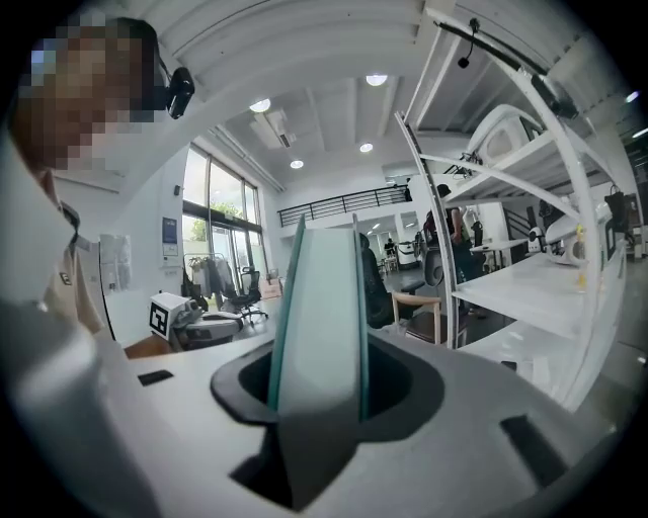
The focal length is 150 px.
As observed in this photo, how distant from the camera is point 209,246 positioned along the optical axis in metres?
3.240

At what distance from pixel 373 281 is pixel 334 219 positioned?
18.453ft

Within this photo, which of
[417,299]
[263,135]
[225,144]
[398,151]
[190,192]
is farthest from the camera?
[398,151]

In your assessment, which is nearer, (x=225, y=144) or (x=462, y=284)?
(x=462, y=284)

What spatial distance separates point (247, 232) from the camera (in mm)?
4960

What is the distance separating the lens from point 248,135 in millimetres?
3909

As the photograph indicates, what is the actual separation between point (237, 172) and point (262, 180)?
1232 mm

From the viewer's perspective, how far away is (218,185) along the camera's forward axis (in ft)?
12.454

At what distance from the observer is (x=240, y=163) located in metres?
4.308

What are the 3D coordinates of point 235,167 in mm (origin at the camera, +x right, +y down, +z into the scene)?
(-3018, -2903, 4283)

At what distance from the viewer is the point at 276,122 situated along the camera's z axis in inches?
150.21

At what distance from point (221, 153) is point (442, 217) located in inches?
210.92

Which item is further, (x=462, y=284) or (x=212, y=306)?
(x=212, y=306)

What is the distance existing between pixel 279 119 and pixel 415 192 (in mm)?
5573

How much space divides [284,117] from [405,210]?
18.677 ft

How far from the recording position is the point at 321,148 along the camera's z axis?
566.7 cm

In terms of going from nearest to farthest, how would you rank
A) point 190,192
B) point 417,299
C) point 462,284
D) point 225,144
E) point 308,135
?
point 462,284 < point 417,299 < point 190,192 < point 225,144 < point 308,135

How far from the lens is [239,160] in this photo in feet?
13.876

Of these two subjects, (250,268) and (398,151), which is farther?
(398,151)

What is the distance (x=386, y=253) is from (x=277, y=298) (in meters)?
4.428

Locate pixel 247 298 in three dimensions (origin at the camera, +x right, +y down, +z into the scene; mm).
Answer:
(-1681, 973, 3016)

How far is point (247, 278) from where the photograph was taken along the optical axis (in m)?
3.421

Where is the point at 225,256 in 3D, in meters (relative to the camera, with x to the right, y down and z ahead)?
(-2.767, 0.070, 3.779)
